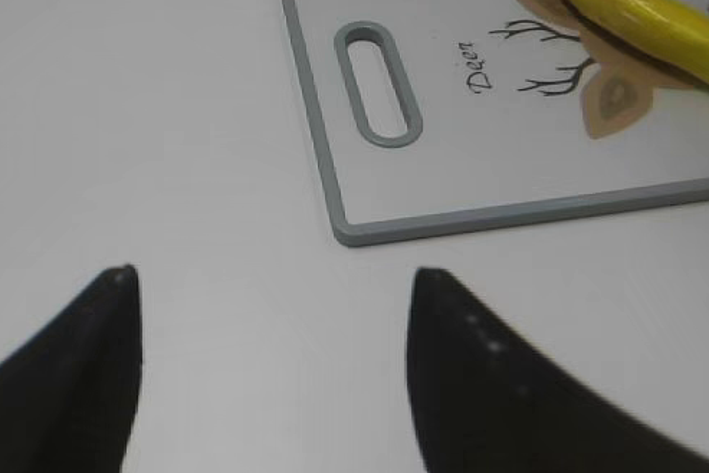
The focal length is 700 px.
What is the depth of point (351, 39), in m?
0.483
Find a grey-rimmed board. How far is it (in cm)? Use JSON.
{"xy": [535, 121], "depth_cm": 42.4}
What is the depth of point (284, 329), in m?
0.356
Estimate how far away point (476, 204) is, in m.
0.390
